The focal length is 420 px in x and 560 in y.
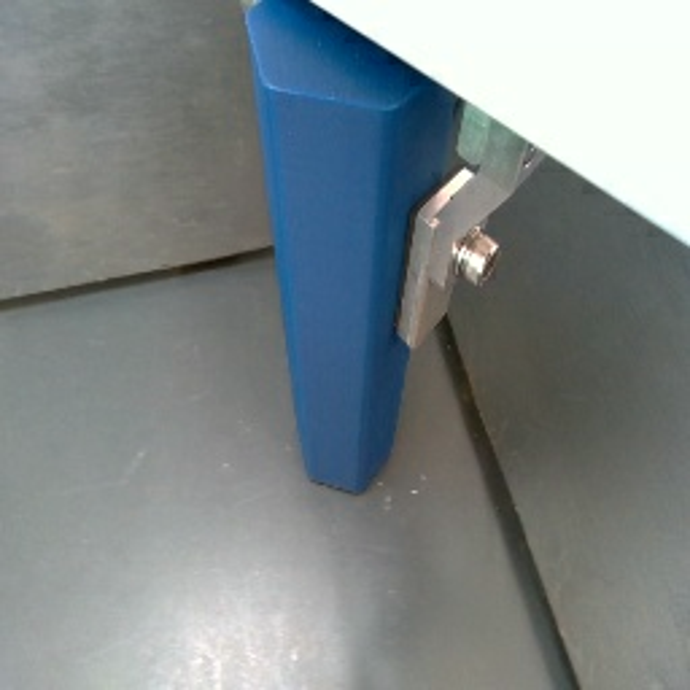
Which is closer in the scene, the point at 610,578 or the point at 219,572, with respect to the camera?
the point at 610,578

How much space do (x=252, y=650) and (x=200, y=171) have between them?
195 millimetres

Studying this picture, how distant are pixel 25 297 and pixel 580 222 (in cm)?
31.4

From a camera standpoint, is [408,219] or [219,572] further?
[219,572]

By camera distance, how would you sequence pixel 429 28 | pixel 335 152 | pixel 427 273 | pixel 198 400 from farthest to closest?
pixel 198 400 > pixel 427 273 > pixel 335 152 > pixel 429 28

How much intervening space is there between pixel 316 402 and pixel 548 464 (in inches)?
4.18

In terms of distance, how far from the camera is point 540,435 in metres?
0.191

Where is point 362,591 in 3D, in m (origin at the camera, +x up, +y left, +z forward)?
(-0.081, -0.011, 0.188)

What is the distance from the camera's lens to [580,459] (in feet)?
0.583

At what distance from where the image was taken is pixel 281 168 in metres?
0.104

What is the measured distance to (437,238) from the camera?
0.113 meters

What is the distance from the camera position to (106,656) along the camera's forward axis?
0.176 meters

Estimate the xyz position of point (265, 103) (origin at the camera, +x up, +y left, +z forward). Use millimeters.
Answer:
(42, 16, 97)

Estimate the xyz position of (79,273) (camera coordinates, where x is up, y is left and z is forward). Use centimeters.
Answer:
(3.4, 15.4, 25.1)

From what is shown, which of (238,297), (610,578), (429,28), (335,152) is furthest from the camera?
(238,297)

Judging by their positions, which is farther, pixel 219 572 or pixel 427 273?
pixel 219 572

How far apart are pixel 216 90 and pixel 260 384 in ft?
0.428

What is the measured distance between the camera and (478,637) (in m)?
0.180

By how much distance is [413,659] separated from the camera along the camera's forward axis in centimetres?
17.6

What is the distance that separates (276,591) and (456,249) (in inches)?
5.47

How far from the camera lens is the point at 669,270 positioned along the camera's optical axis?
0.170m

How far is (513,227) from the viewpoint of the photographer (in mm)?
222

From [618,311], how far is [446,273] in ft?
0.365
